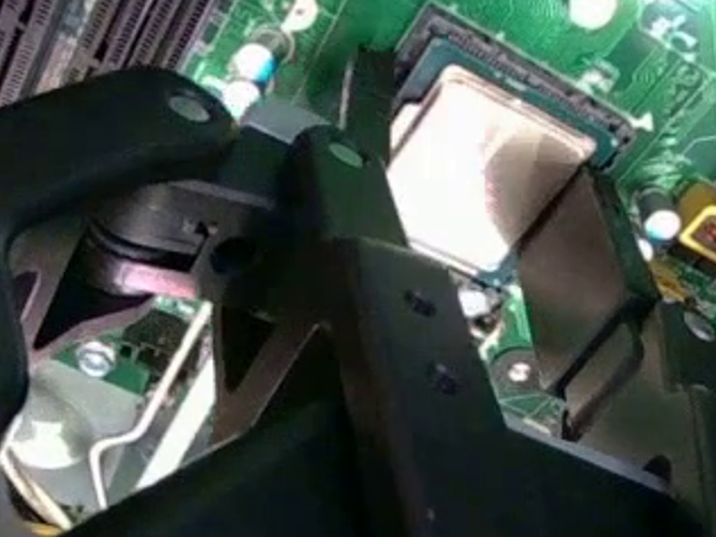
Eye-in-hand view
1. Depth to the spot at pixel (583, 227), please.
The spot at pixel (583, 227) has a depth from the camera of 142 mm.
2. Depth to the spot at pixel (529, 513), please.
The spot at pixel (529, 513) has a depth from the camera of 72 mm.
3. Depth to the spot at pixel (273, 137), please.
The spot at pixel (273, 137) has a depth from the camera of 118 mm.
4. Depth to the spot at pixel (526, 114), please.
The spot at pixel (526, 114) has a depth from the camera of 147 mm.
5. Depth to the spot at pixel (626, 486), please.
The spot at pixel (626, 486) has a depth from the camera of 90 mm.
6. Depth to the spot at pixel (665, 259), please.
The spot at pixel (665, 259) has a depth from the camera of 167 mm.
